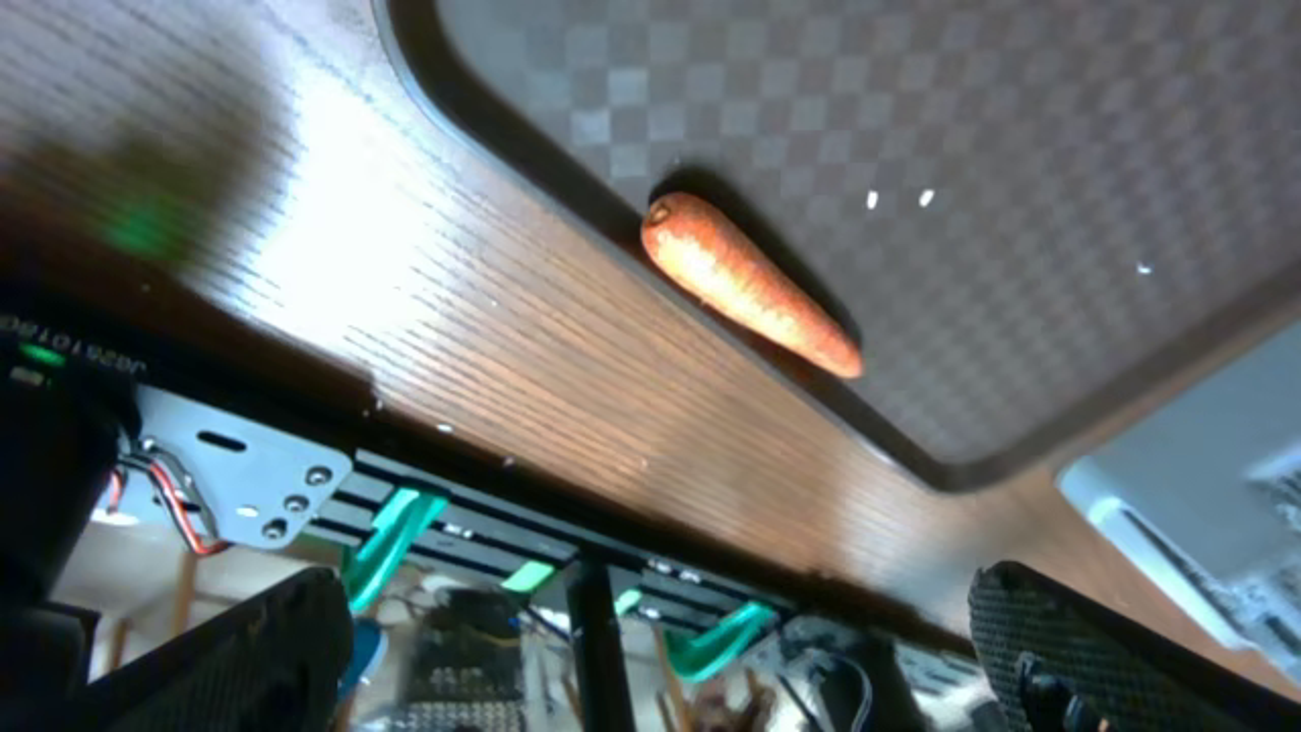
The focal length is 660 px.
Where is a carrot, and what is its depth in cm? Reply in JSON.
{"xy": [706, 255], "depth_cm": 22.5}
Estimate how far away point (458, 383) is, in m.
0.275
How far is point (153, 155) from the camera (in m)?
0.193
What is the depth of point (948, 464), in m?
0.391
